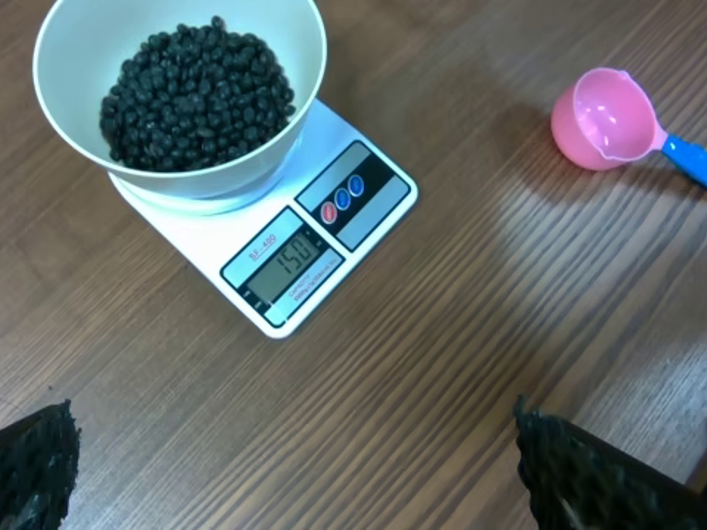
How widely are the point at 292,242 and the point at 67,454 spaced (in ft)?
0.794

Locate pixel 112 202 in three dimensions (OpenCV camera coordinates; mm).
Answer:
(-179, -47, 340)

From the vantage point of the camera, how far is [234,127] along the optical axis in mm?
306

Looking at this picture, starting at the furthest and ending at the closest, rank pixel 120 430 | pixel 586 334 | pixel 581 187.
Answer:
pixel 581 187 > pixel 586 334 > pixel 120 430

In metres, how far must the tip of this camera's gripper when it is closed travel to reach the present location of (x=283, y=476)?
0.229

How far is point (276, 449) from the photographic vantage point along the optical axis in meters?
0.302

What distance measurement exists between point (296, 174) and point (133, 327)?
0.155 metres

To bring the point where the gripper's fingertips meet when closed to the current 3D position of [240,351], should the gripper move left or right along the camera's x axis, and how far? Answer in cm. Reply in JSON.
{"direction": "left", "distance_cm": 6.7}

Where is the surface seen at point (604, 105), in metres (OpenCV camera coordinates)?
(0.185, -0.119, 0.371)

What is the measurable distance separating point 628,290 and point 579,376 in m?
0.076

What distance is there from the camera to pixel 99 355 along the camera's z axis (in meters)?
0.306

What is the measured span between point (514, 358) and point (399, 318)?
0.270 ft

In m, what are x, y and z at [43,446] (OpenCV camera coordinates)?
(-0.055, 0.032, 0.079)

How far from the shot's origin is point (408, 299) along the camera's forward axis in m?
0.342

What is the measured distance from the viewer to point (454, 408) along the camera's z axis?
323mm

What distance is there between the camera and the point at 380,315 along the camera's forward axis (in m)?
0.336

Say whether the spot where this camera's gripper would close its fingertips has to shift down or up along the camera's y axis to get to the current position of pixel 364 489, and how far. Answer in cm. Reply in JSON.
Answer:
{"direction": "down", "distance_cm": 10.7}

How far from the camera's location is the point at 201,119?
297mm

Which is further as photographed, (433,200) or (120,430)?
(433,200)

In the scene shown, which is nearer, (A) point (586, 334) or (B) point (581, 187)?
(A) point (586, 334)

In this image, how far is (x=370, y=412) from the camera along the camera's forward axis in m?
0.315

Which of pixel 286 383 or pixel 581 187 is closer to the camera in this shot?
pixel 286 383

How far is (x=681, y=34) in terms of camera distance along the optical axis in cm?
44.0

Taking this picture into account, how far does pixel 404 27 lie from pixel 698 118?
252 mm

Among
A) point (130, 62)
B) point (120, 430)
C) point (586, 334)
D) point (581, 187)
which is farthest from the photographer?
point (581, 187)

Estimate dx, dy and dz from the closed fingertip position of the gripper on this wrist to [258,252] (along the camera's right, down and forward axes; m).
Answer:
(-0.054, -0.042, 0.223)

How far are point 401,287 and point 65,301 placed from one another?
0.772ft
